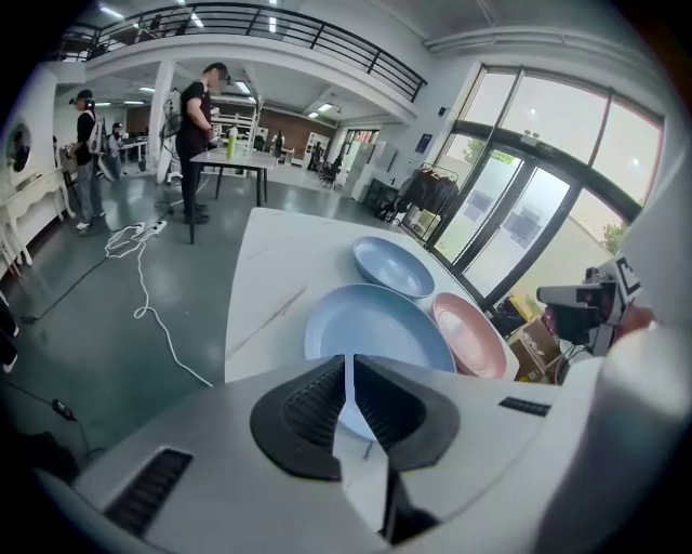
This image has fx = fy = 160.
### Camera distance of the table near column 234, row 160?
Around 1.0 meters

### I need to know which of pixel column 288, row 188 and pixel column 469, row 267 is farther from the camera.
Pixel column 288, row 188

### Report the point-to-point distance between pixel column 288, row 188 and the table near column 234, row 160.
Around 2.4 meters

### Say which is nearer to the lens: pixel column 209, row 171 or pixel column 397, row 143.
Pixel column 209, row 171

